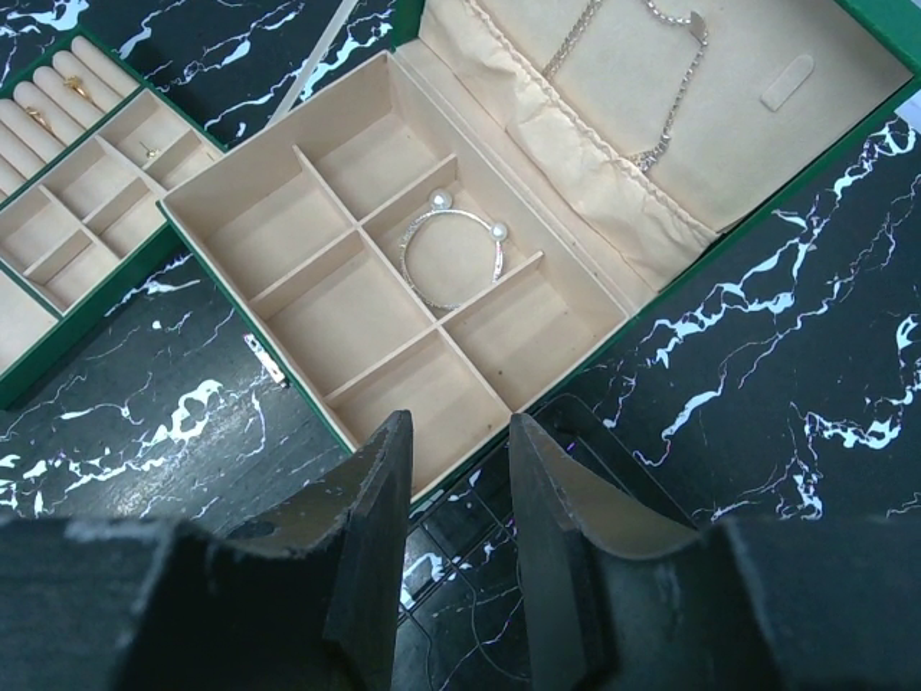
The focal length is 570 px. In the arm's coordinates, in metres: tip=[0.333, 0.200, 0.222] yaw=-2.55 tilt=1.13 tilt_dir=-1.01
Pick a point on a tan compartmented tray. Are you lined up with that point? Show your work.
Tan compartmented tray: pixel (72, 229)
Going straight down, the gripper lands at: (448, 463)
Offset right in the image ≈ -0.240 m
Offset up in the image ≈ 0.150 m
Image right, in the arm's axes = (cos(yaw), sin(yaw)) = (cos(-2.55), sin(-2.55)) = (-0.830, -0.558)
Image up, in the arm's axes = (-sin(yaw), cos(yaw)) = (0.558, -0.830)
Move = offset right × image right + offset up × image up = -0.240 × (-0.830, -0.558) + 0.150 × (0.558, -0.830) = (0.283, 0.009) m
Target = tip + move = (0.333, 0.200) + (0.283, 0.009) = (0.616, 0.209) m
Length of the move = √(0.283² + 0.009²) = 0.283 m
Lined up (within 0.02 m)? 0.283 ≥ 0.02, so no
